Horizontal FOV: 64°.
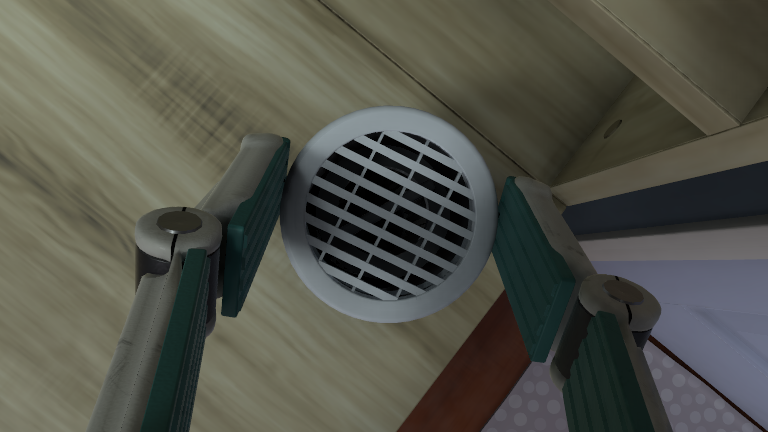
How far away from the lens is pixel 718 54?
18.3cm

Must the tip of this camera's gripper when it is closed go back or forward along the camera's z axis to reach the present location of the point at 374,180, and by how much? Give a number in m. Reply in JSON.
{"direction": "forward", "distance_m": 0.083}

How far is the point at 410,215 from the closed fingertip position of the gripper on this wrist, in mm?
88

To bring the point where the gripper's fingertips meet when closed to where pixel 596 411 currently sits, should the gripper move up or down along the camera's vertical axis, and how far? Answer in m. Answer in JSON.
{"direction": "down", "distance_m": 0.035}

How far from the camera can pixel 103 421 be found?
8.6cm

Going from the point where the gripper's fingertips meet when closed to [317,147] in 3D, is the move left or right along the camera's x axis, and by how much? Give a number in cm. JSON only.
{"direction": "left", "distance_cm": 2.2}

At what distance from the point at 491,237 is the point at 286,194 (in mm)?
63

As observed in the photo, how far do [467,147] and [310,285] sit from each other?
6.2 centimetres

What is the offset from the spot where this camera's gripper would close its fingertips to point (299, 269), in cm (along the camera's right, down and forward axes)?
(-2.8, 1.5, 1.0)

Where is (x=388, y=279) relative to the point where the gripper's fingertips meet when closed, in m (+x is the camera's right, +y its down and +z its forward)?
(-0.001, 0.019, 0.012)

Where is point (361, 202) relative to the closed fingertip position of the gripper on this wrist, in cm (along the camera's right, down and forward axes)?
(-0.9, -0.5, 0.9)

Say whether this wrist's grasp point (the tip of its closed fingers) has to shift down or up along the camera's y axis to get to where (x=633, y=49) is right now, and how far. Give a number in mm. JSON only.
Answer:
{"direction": "up", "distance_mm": 51}

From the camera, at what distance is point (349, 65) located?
325mm

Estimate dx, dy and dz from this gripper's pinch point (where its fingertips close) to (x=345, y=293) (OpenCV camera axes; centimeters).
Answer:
(-1.4, 2.3, 1.2)

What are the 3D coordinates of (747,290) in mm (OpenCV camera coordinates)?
(409, 84, 687)

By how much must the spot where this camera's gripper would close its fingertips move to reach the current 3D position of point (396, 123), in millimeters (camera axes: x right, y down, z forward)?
(1, -28, 6)

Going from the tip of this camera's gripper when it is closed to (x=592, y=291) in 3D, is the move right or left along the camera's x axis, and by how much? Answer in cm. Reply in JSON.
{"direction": "right", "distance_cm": 4.2}

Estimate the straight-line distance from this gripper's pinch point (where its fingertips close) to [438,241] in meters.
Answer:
0.02

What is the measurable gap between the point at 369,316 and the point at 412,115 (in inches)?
2.42

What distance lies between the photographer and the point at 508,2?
13.31 inches
